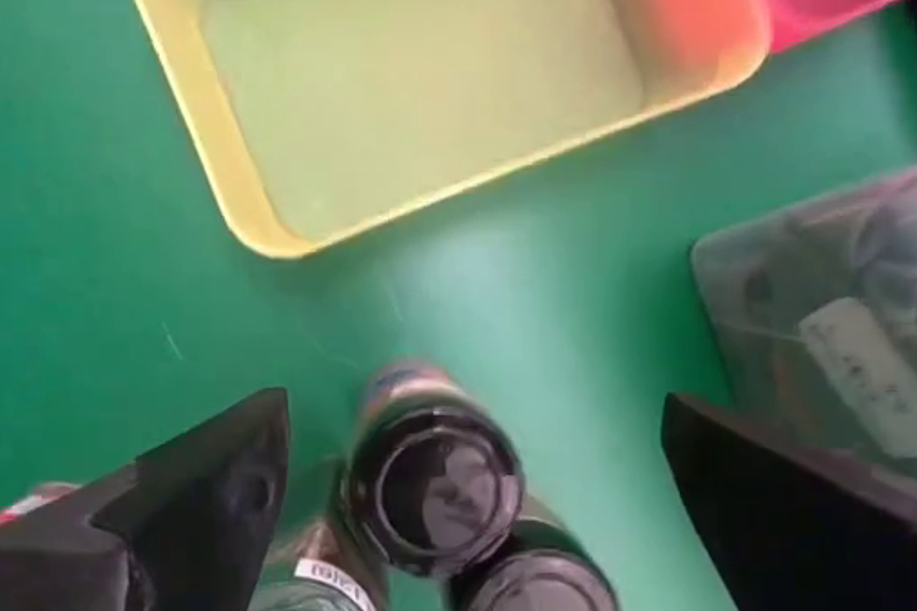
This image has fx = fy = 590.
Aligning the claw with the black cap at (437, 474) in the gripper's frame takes 8 mm to the left and 33 mm down.
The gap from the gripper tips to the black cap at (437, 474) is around 43 mm.
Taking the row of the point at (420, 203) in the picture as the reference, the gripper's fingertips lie below it.
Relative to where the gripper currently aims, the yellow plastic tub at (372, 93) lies 34 mm to the left and 56 mm up.
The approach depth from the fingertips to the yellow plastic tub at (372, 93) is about 163 mm.
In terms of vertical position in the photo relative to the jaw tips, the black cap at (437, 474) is further down.
